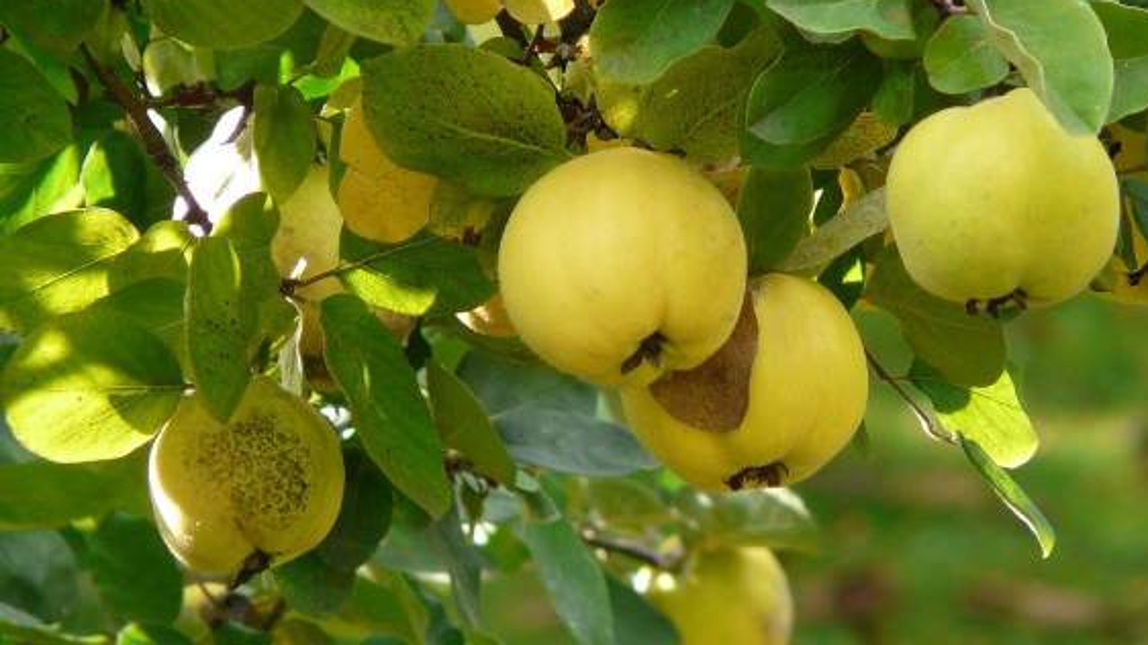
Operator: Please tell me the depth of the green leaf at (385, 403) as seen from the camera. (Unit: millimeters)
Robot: 1169 mm
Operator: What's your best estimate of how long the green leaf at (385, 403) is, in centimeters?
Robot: 8.0 cm
